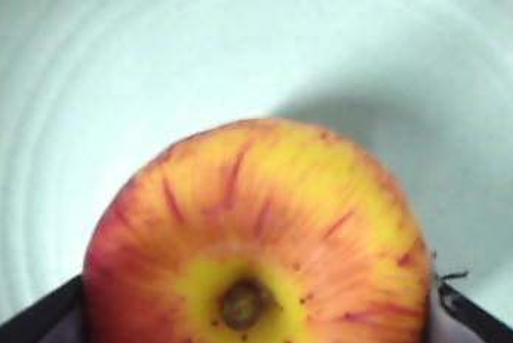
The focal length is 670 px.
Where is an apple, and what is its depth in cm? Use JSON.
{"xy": [258, 266], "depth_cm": 11.8}
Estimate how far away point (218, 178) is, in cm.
11.8
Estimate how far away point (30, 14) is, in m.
0.180
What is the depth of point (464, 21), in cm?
17.3
